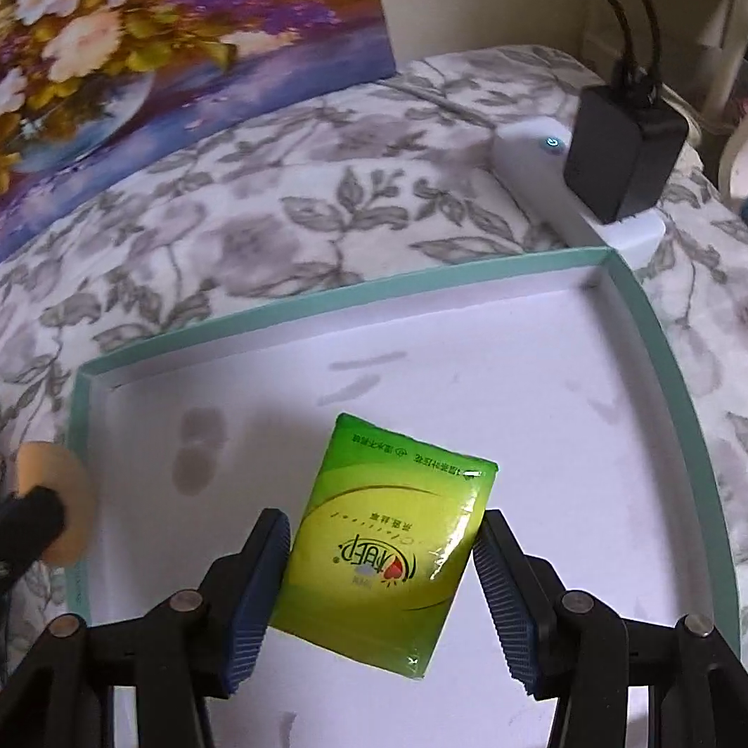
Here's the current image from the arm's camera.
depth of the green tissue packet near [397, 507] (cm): 11
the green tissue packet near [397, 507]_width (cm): 4
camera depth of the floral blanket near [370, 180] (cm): 25
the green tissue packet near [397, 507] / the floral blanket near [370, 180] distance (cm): 22
